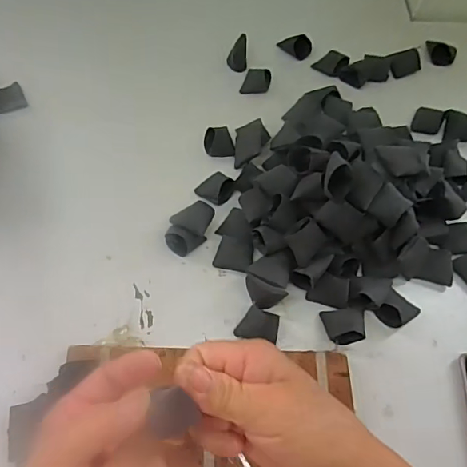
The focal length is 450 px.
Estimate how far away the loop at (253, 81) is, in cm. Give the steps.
Edges: (243, 82), (271, 82)
Physical span ≈ 3.8 cm
Span in pixels = 271 - 243 = 28 px
Distance from the camera = focal length · physical span / span in pixels = 450 · 3.8 / 28 = 61.1 cm
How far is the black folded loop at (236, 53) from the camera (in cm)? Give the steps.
Edges: (241, 33), (241, 72)
Physical span ≈ 5.4 cm
Span in pixels = 72 - 33 = 39 px
Distance from the camera = focal length · physical span / span in pixels = 450 · 5.4 / 39 = 62.3 cm
